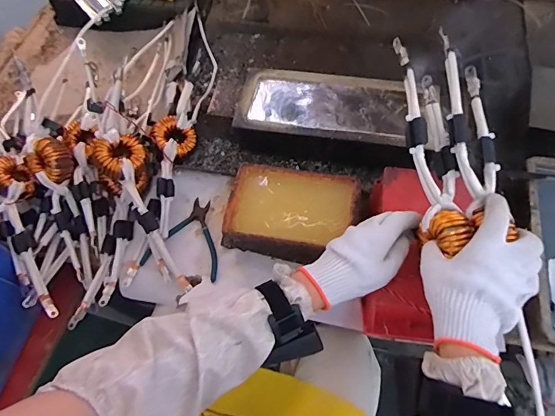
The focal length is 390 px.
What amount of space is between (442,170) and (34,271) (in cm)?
64.5

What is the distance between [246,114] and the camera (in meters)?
0.67

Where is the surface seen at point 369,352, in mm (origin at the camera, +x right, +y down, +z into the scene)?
(148, 230, 610)

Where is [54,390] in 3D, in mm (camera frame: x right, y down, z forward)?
(-172, 142, 311)

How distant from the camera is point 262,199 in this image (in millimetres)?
621

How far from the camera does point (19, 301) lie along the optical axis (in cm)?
64.7

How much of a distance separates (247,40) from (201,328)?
2.290 feet

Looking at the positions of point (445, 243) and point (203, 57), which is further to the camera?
point (203, 57)

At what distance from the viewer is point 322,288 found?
0.42 metres

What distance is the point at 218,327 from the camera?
1.248 feet

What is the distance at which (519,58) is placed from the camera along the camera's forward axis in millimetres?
808

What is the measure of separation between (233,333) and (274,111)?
406mm

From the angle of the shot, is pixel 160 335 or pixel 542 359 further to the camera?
pixel 542 359

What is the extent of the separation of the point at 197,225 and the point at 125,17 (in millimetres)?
575

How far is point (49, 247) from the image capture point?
0.68m

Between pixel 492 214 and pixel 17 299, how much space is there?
0.70 m

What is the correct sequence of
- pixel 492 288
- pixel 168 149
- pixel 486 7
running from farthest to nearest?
pixel 486 7 → pixel 168 149 → pixel 492 288

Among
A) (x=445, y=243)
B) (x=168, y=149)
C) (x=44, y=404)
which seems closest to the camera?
(x=44, y=404)

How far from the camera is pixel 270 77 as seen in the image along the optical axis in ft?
2.32

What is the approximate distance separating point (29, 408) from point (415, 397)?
0.32m

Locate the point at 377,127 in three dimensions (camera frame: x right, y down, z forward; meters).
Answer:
(0.166, -0.134, 0.633)

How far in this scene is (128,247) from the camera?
2.179ft

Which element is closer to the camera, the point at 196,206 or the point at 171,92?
the point at 196,206
